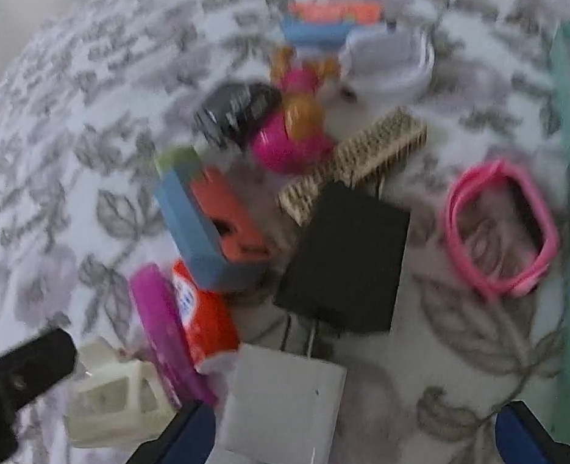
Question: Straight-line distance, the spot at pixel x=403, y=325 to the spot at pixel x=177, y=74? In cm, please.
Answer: Straight line: 25 cm.

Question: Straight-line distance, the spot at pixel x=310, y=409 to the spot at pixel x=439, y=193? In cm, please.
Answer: Straight line: 12 cm.

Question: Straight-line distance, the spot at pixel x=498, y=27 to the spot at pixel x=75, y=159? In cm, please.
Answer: Straight line: 34 cm.

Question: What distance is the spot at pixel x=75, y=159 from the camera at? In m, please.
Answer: About 0.27 m.

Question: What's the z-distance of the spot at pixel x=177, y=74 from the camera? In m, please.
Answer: 0.28 m, roughly.

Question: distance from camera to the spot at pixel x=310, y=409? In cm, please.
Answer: I'd say 12 cm.

